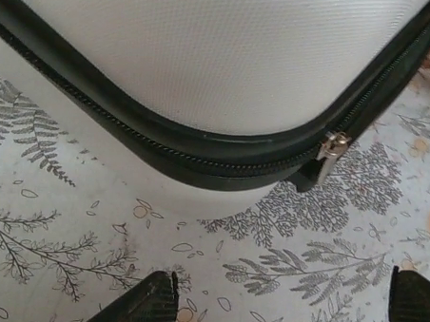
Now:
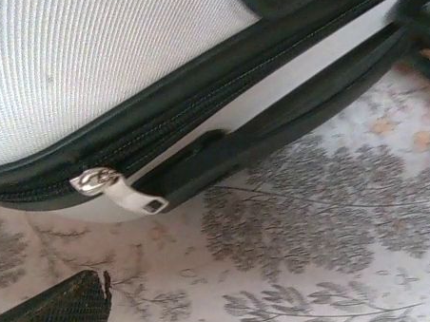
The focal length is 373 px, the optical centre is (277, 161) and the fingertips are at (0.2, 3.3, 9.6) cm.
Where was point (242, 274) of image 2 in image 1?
[237, 242]
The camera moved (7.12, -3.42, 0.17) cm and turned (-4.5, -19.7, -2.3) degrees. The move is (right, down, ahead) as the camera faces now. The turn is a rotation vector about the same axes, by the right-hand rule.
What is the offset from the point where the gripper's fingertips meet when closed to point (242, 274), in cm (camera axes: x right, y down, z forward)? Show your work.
Same point in image 1: (237, 242)
Lens distortion: small
Without the rotation = (237, 242) rotated by (4.5, 19.7, 2.3) degrees = (364, 214)
Shift in x = 364 - 242 = 122 px
Pixels from centre = 364 - 277 = 87 px
Depth = (focal length × move right - pixels from centre × move ahead) / shift = (373 × 7.12 - 87 × 0.17) / 122 = (2655.76 - 14.79) / 122 = 2640.97 / 122 = 21.6 cm
Right of the camera = (x - centre x) × depth / focal length = (242 - 277) × 21.6 / 373 = -2.0 cm
Down from the camera = (y - centre y) × depth / focal length = (274 - 161) × 21.6 / 373 = 6.5 cm
Offset = (right, down, depth) - fingertips = (-2.0, 6.5, 21.6) - (0.2, 3.3, 9.6) = (-2.2, 3.2, 12.0) cm
Between the fingers? no
